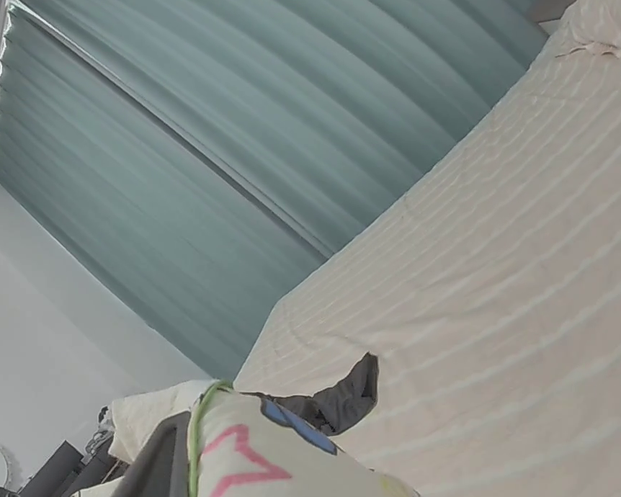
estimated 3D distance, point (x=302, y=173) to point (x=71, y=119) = 1.53 m
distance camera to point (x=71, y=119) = 1.94 m
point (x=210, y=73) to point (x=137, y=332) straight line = 2.03 m
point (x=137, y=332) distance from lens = 2.66 m
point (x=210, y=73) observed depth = 1.64 m
